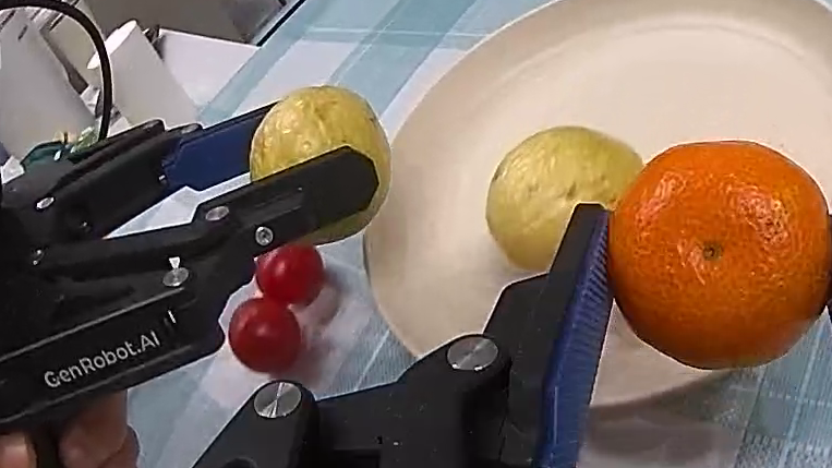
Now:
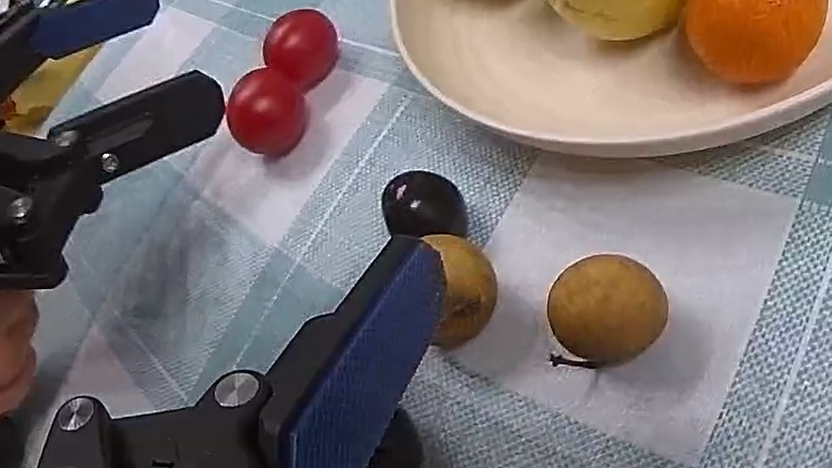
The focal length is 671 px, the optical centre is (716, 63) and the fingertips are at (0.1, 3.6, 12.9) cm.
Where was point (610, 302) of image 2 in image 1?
out of view
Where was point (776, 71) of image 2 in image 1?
[712, 315]
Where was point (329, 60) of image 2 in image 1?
[317, 283]
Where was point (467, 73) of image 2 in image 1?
[435, 315]
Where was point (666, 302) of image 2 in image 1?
out of view
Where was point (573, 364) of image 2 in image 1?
out of view
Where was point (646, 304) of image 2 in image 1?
out of view
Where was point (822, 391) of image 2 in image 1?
out of view
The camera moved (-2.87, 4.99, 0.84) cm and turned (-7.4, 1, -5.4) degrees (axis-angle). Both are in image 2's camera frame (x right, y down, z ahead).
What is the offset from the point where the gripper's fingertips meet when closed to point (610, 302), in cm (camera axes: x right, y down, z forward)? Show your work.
Match in image 1: out of view, so can't triangulate
Estimated depth ≈ 14.9 cm
Right of the camera ≈ -2.5 cm
Down from the camera ≈ 5.6 cm
From the fingertips = (right, down, depth) − fingertips = (-2.5, 5.6, 14.9) − (0.1, 3.6, 12.9) = (-2.6, 2.0, 2.0) cm
Would closing now pinch that exact spot? no
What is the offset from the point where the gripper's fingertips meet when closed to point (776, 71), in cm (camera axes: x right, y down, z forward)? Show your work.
Match in image 1: (712, 315)
Lens distortion: too large to triangulate
Estimated depth ≈ 19.8 cm
Right of the camera = (x − centre x) × depth / focal length = (776 − 716) × 19.8 / 671 = 1.8 cm
Down from the camera = (y − centre y) × depth / focal length = (71 − 63) × 19.8 / 671 = 0.2 cm
From the fingertips = (right, down, depth) − fingertips = (1.8, 0.2, 19.8) − (0.1, 3.6, 12.9) = (1.7, -3.4, 6.9) cm
Would closing now pinch that exact spot? no
